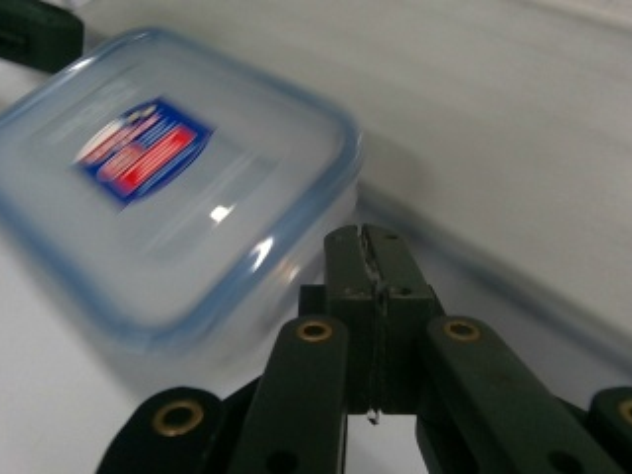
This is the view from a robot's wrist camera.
Measured in 3D, the distance from the point at <512, 299> to the point at <457, 236> is 28 mm.
Measured from the camera, the point at <384, 429> is 129 mm away.
The point at <405, 364> is at a depth of 76 mm.
The estimated depth of the point at <555, 60> from the camera is 176 mm.
The actual distance between the point at <384, 429> and the point at <70, 336> is close to 119 mm.
The point at <70, 336> sits 161 mm from the camera.
The real-world distance between the point at <228, 153> and the point at <405, 364> is approximately 83 mm.
